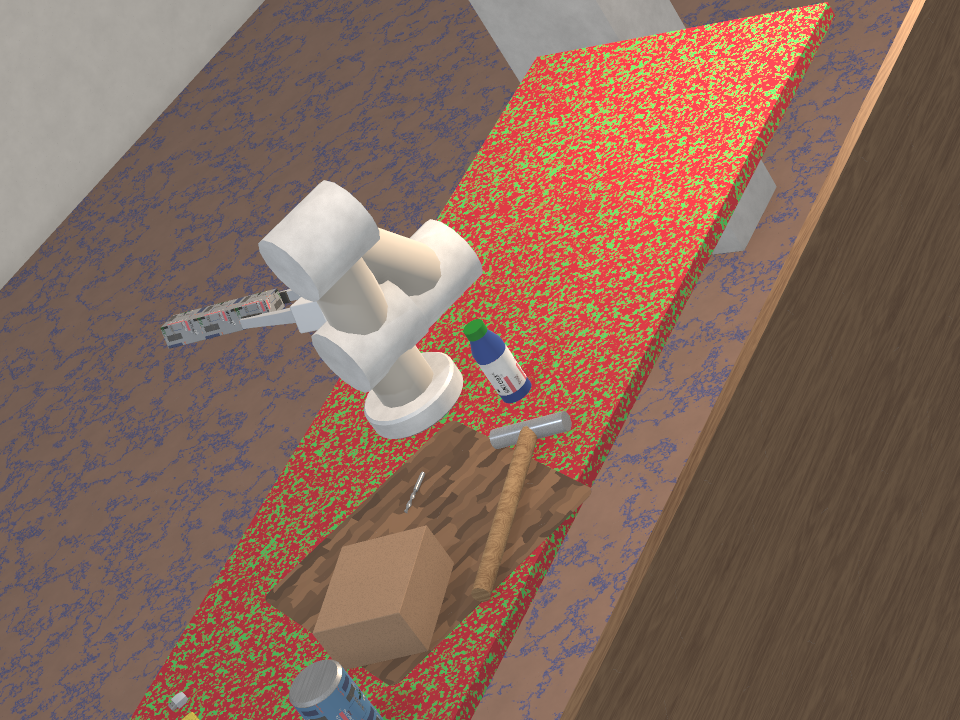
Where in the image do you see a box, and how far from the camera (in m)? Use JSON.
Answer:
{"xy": [218, 318], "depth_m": 3.930}

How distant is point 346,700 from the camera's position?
3.143 m

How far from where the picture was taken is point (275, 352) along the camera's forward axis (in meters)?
5.749

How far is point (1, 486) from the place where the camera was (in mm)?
5926

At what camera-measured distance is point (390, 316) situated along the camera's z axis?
3.589m

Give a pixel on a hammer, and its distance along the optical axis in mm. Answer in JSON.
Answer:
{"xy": [512, 490], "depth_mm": 3396}

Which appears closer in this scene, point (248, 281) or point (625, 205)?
point (625, 205)

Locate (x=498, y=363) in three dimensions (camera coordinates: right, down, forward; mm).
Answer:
(25, 5, 3549)

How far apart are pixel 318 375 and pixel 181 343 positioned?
1.622 meters

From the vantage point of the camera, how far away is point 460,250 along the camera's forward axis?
12.245ft

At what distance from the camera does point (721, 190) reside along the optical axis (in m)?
3.718

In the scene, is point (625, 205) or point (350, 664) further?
point (625, 205)

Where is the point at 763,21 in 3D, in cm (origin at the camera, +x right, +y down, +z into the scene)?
(42.8, -51.1, 401.0)

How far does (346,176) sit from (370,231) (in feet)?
8.942

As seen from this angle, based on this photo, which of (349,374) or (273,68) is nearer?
(349,374)

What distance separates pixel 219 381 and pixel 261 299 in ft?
6.212

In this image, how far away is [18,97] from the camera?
21.951 feet

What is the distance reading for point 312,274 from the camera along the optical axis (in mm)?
3441

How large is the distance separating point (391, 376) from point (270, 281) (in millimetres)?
2409
